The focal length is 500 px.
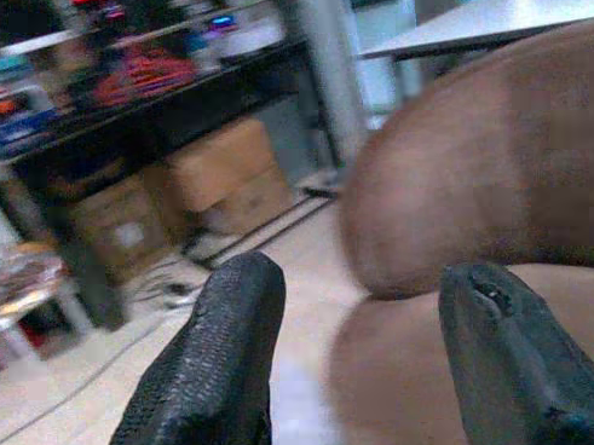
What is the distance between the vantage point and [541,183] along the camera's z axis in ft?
2.539

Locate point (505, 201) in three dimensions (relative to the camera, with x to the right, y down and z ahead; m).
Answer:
(0.350, -0.035, 0.808)

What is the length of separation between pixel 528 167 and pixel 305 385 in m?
0.501

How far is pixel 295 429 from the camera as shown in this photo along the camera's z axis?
66.3 centimetres

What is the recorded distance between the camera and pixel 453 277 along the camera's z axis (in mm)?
93

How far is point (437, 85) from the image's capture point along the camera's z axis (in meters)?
0.856

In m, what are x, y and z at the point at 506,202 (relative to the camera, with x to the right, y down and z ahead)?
(0.351, -0.033, 0.807)

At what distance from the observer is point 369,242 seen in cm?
81.4

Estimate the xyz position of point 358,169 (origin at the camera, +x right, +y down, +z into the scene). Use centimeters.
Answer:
(10.5, -8.8, 83.4)

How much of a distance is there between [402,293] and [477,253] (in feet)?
0.489

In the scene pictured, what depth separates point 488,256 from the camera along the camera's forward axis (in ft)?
2.764

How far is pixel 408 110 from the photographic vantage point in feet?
2.780

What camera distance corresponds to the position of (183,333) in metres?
0.072

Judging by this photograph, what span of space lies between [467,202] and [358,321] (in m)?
0.274

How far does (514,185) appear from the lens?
797 millimetres
